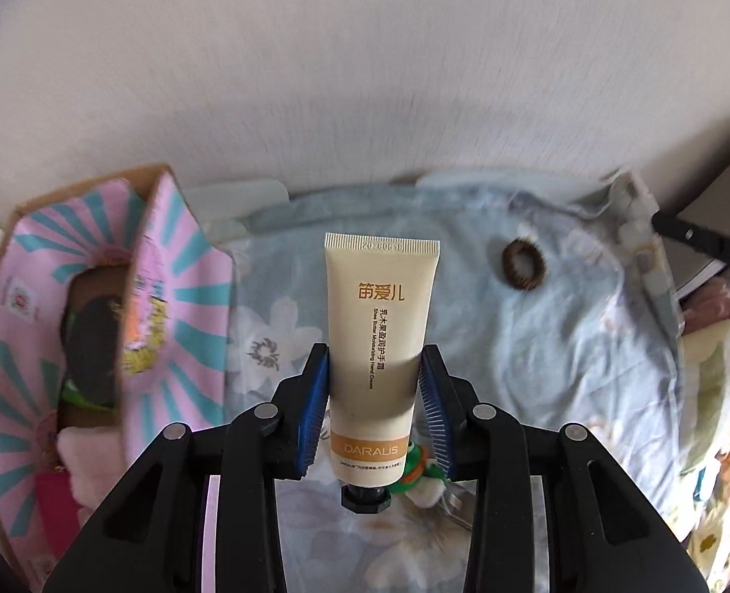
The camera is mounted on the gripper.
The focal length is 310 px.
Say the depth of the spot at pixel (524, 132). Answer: 19.8 cm
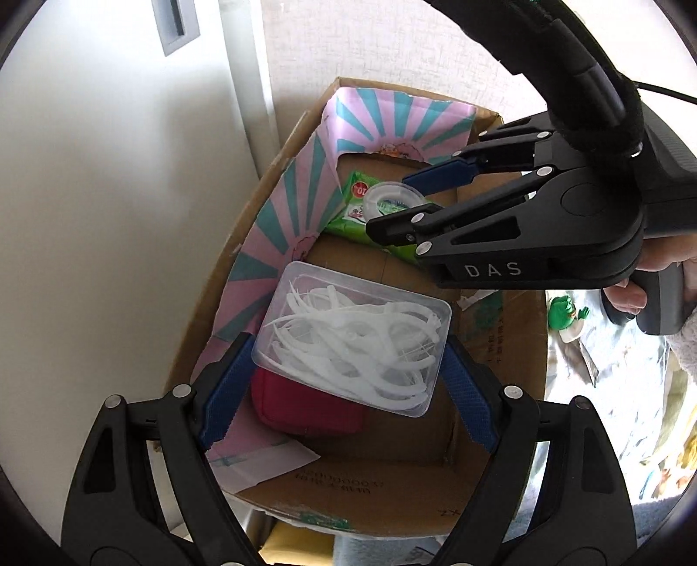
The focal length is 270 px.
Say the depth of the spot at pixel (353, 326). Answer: 11.1 cm
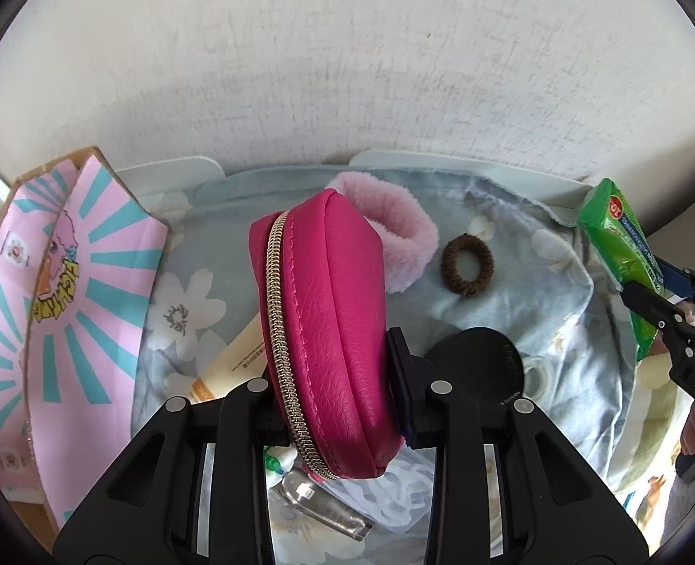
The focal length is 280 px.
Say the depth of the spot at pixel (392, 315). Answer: 20.5 cm
